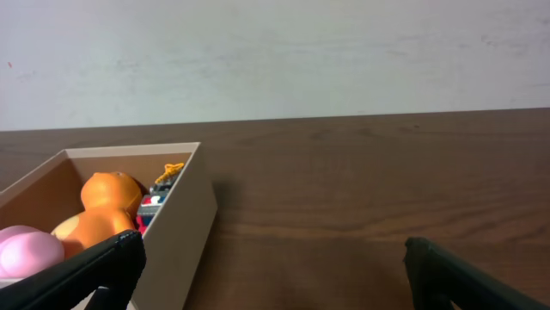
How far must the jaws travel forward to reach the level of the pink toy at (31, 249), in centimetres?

9.6 cm.

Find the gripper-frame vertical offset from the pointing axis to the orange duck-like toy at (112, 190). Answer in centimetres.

Shift 10.1 cm down.

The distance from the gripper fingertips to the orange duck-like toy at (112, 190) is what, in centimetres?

It's 29.2 cm.

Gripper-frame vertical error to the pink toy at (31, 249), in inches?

It's 3.5 in down in the gripper's frame.

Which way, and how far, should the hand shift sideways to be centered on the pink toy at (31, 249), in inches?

Best guess: 7.6 in to the left.

